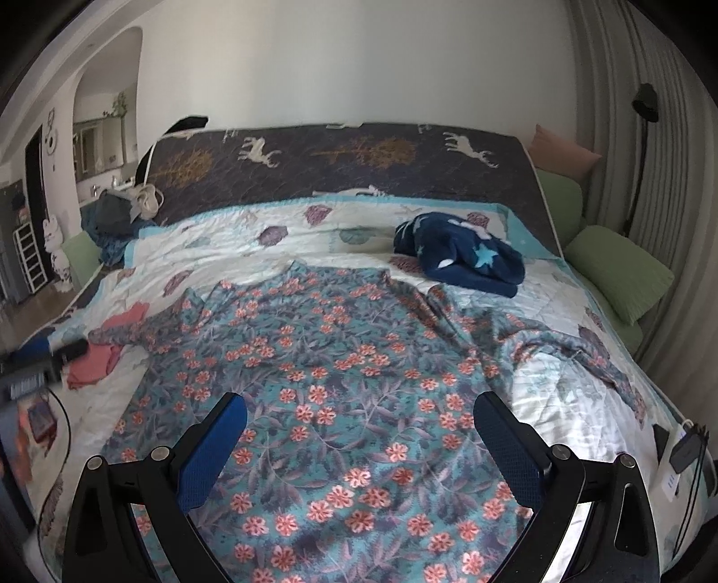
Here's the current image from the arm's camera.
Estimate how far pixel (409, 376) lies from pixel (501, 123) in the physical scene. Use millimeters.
about 1476 millimeters
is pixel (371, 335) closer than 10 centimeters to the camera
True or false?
false
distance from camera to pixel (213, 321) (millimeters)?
about 361 millimeters
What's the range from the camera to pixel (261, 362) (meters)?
about 0.306 meters
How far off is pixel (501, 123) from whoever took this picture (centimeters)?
about 104.4 centimeters
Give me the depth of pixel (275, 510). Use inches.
about 6.5 inches
